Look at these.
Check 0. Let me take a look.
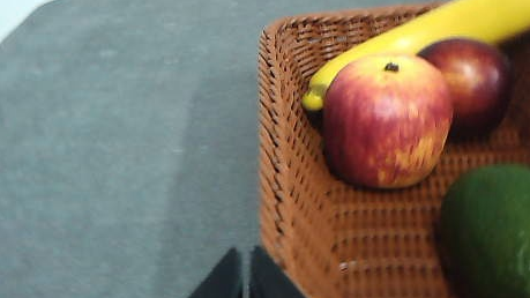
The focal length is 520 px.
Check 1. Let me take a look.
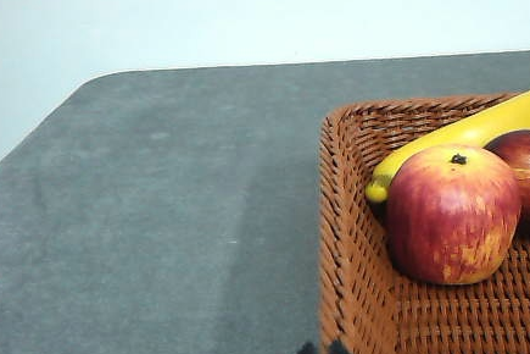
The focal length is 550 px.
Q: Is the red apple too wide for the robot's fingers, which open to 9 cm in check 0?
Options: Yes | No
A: No
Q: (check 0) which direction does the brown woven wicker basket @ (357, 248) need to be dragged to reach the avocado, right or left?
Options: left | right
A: right
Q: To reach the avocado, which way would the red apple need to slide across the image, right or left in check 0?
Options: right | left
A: right
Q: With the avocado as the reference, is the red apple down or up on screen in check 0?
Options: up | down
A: up
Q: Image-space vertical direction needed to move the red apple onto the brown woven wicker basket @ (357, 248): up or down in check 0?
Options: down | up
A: down
